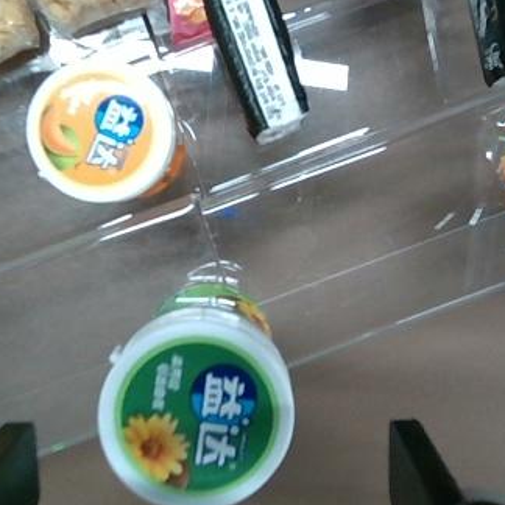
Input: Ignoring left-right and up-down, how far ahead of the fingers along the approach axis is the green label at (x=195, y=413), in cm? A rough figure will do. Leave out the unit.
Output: 1
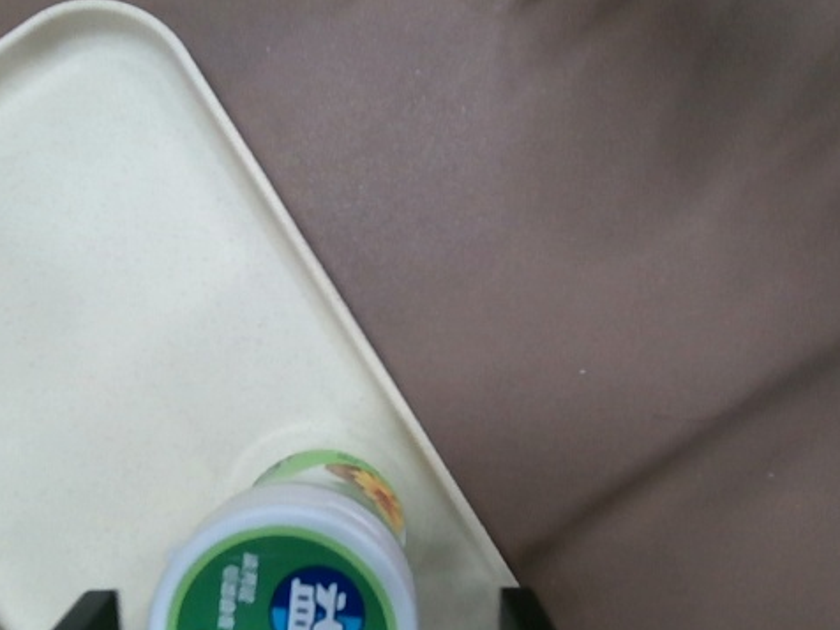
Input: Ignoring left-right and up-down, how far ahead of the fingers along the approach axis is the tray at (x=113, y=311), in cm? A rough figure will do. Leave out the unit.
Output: 7
